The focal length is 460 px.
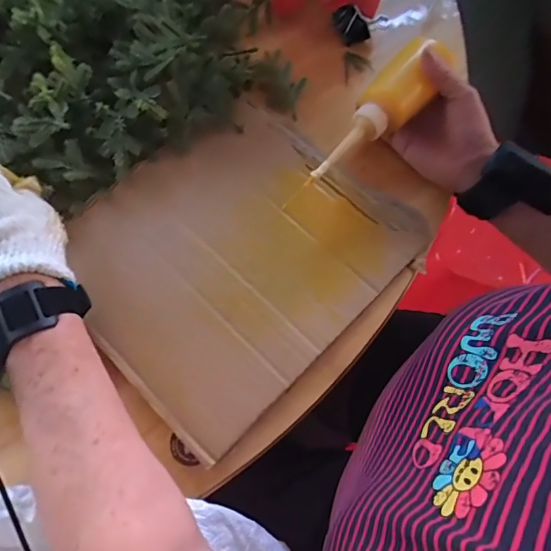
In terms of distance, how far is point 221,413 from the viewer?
0.36m

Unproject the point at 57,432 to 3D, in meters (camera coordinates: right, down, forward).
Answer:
(-0.129, 0.093, 0.271)

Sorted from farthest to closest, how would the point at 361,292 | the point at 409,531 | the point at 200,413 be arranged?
the point at 361,292 > the point at 200,413 > the point at 409,531

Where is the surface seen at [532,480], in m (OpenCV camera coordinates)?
(0.118, 0.095, 0.211)

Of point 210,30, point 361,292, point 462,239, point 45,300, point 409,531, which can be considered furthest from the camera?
point 462,239

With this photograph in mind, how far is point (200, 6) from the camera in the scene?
0.46 meters

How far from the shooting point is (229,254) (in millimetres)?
413

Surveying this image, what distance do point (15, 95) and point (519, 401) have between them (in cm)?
49.0

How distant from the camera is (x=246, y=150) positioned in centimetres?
45.6

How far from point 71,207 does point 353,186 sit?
267 millimetres

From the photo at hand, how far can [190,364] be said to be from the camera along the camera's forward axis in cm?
37.8

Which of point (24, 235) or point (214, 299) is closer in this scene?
point (24, 235)

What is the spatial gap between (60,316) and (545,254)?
407 millimetres

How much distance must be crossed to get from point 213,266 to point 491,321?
0.23m

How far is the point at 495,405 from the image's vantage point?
0.28m

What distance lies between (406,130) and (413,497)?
1.045 ft

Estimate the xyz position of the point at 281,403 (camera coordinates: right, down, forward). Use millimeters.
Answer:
(5, 105, 376)

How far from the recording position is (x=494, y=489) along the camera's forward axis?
22.5 cm

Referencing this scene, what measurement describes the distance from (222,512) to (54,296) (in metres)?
0.20

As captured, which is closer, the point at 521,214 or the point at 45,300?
the point at 45,300

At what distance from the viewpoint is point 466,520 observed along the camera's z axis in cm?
22.6

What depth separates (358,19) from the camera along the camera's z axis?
1.685ft
